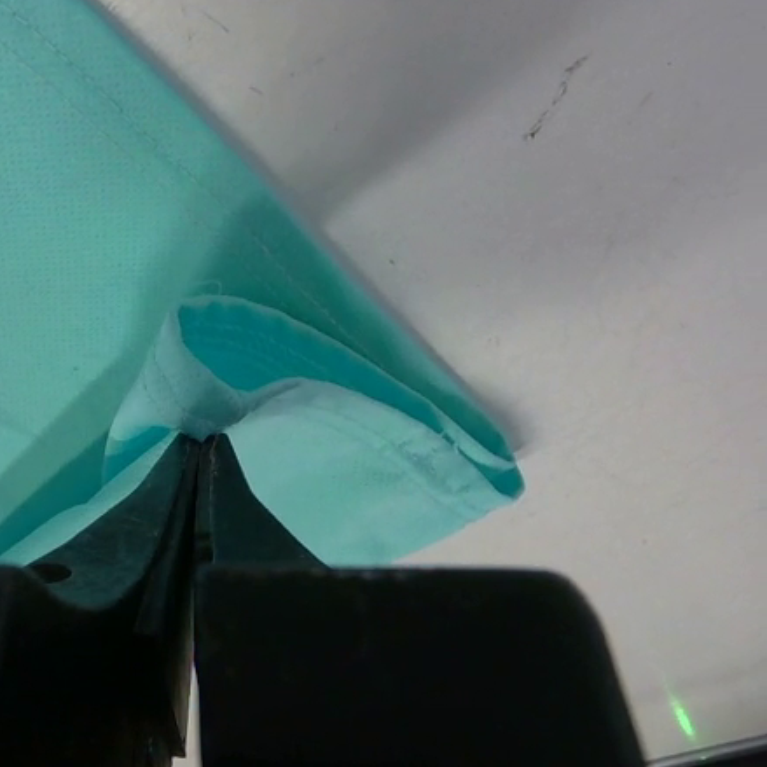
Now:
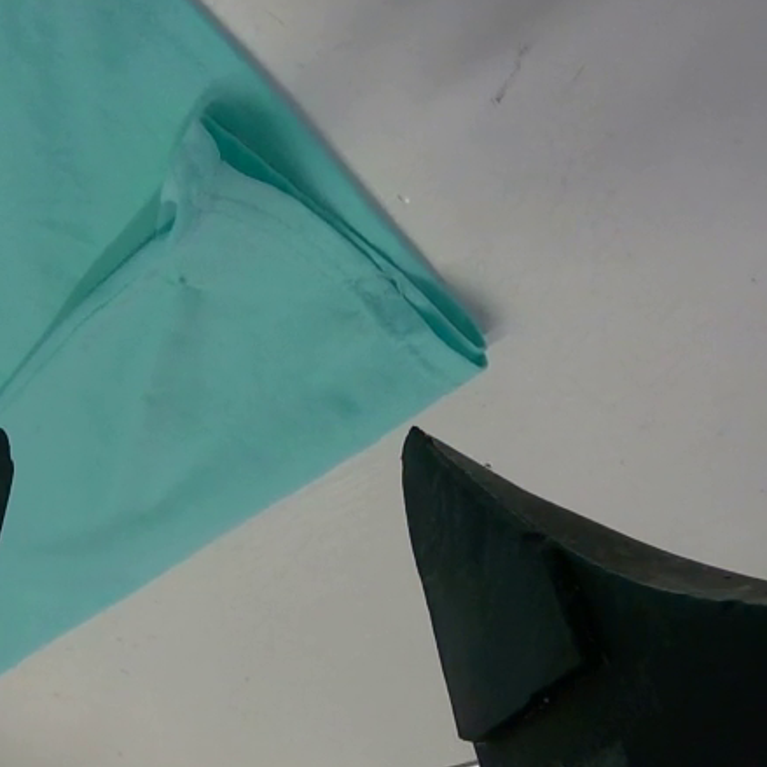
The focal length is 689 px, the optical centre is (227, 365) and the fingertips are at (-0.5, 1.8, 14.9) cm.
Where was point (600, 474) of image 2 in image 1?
[619, 556]
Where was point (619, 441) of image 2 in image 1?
[645, 523]
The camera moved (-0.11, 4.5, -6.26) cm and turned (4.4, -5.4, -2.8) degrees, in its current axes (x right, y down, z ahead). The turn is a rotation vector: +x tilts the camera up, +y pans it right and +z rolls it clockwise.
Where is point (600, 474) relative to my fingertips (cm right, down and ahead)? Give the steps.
Same point in image 1: (619, 556)
Lens distortion: small
Without the rotation = (619, 556) rotated by (-4.4, 5.4, 2.8) degrees = (710, 651)
Shift in y = 651 − 474 = 177 px
Pixels from centre = 651 − 365 = 286 px
Depth = (focal length × move down − pixels from centre × move ahead) ÷ shift = (689 × 4.5 − 286 × (-6.26)) ÷ 177 = (3100.5 − (-1790.36)) ÷ 177 = 4890.86 ÷ 177 = 27.6 cm
Right of the camera ≈ 15.1 cm
Down from the camera ≈ 4.4 cm
From the fingertips = (right, down, depth) − fingertips = (15.1, 4.4, 27.6) − (-0.5, 1.8, 14.9) = (15.6, 2.6, 12.7) cm
Is that point where the fingertips would close? no
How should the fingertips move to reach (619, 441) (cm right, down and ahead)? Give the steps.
Same point in image 1: (645, 523)
Lens distortion: small
Without the rotation = (645, 523) rotated by (-4.4, 5.4, 2.8) degrees = (740, 616)
Shift in y = 616 − 441 = 175 px
Pixels from centre = 616 − 365 = 251 px
Depth = (focal length × move down − pixels from centre × move ahead) ÷ shift = (689 × 4.5 − 251 × (-6.26)) ÷ 175 = (3100.5 − (-1571.26)) ÷ 175 = 4671.76 ÷ 175 = 26.7 cm
Right of the camera ≈ 15.4 cm
Down from the camera ≈ 3.0 cm
From the fingertips = (right, down, depth) − fingertips = (15.4, 3.0, 26.7) − (-0.5, 1.8, 14.9) = (15.9, 1.2, 11.8) cm
Is that point where the fingertips would close? no
